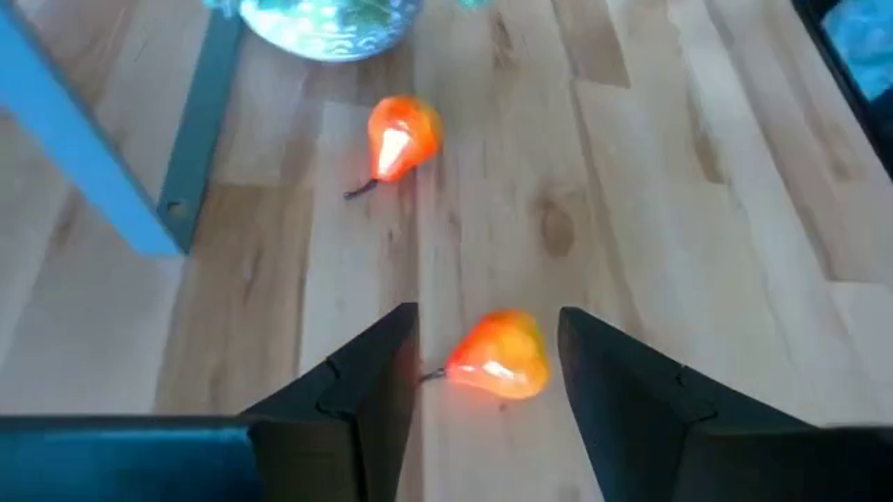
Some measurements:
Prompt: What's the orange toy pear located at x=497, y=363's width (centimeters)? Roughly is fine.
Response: roughly 3 centimetres

